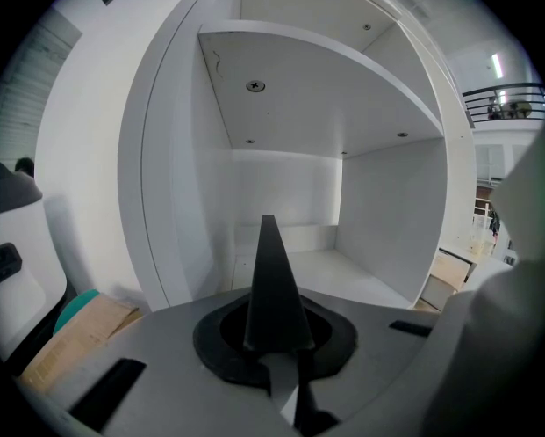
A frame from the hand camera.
1. What is the depth value of the spot at pixel (344,139)? Answer in m. Digits only.
0.176
2. What is the depth value of the spot at pixel (353,193)? Answer in m. Digits only.
0.267
3. What is the depth value of the spot at pixel (361,273)? Answer in m. Digits only.
0.216
4. What is the depth value of the spot at pixel (251,99)? Answer in m. Digits only.
0.098
5. What is the depth value of the spot at pixel (297,222)? Answer in m. Digits only.
0.325
6. What is the depth value of the spot at pixel (324,191)? Answer in m. Digits only.
0.323
7. From the viewpoint of this shot, is the spot at pixel (261,180) under 0.64 metres away? (yes/no)
Yes.
